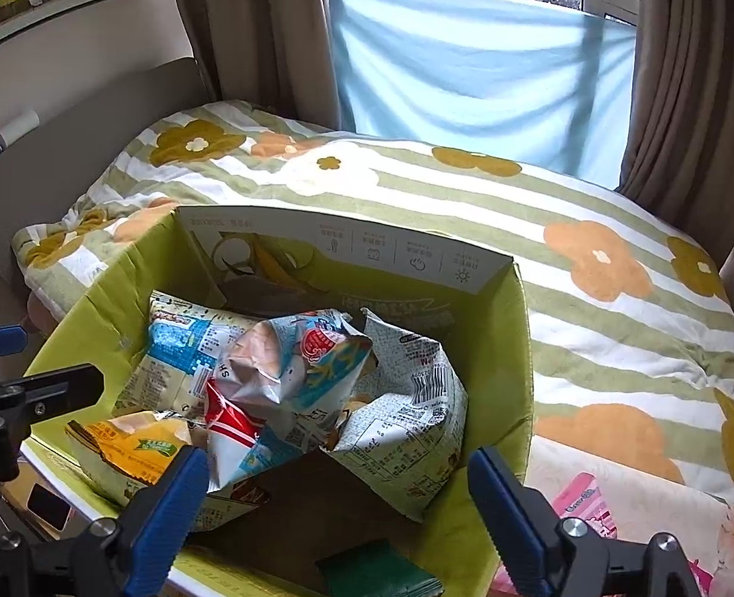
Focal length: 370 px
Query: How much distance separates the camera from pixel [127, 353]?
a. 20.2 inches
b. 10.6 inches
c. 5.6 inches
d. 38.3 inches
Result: b.
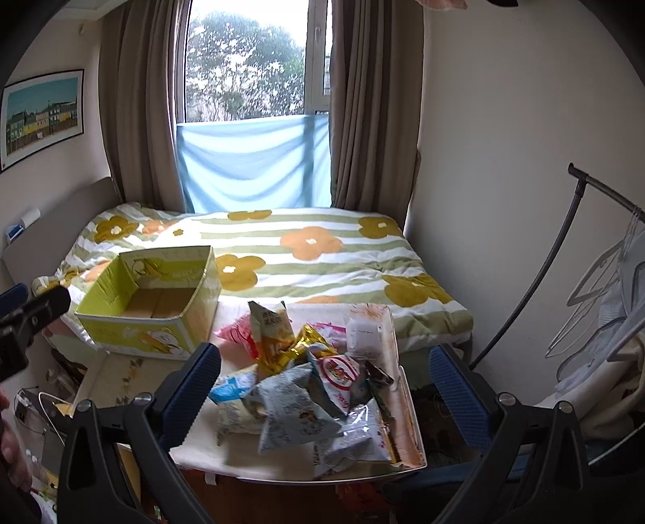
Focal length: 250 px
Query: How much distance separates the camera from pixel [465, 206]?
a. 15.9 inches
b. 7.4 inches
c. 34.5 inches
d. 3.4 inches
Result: c.
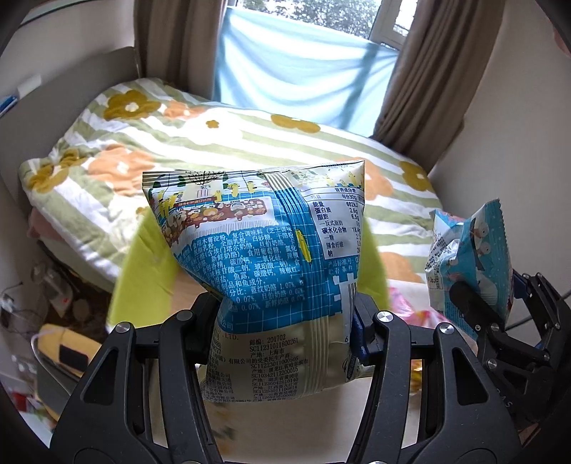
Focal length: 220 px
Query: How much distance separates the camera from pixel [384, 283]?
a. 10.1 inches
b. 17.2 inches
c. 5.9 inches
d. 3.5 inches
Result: a.
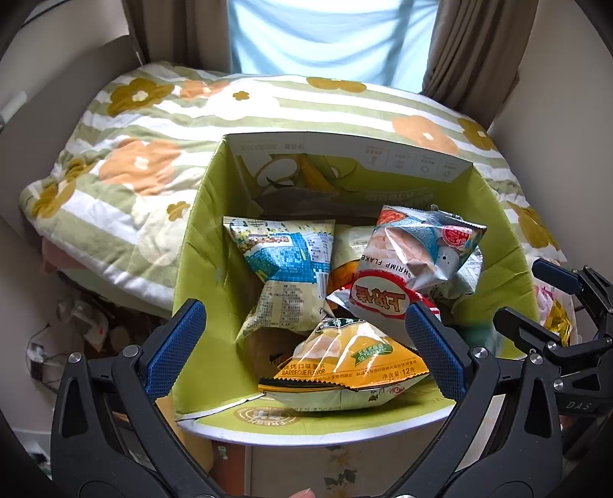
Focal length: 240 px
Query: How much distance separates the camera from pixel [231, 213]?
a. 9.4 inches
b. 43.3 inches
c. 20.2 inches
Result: a.
